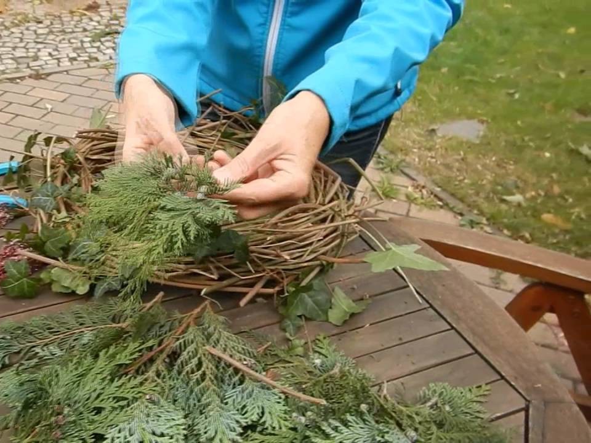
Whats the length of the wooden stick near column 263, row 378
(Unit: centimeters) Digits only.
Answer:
16.3
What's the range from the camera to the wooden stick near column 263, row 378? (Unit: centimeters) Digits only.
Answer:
114.7
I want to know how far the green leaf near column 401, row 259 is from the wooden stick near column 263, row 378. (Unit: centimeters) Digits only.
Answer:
24.5
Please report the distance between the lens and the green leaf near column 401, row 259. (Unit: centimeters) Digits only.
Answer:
122.3
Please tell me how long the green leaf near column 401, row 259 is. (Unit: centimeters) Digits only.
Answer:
10.7
